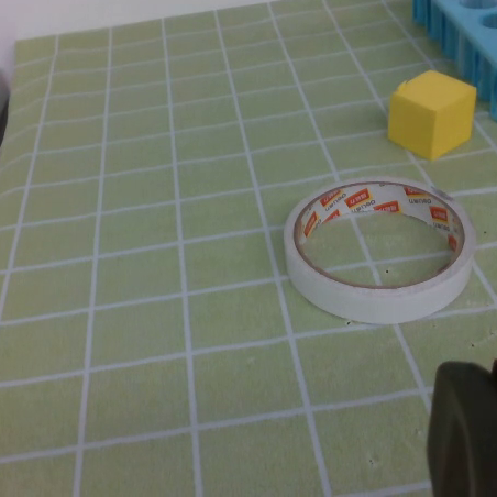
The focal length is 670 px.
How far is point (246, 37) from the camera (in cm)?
60.7
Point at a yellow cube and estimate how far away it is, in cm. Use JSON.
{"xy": [433, 113], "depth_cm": 40.3}
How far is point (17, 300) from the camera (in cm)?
37.1
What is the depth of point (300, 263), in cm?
33.8
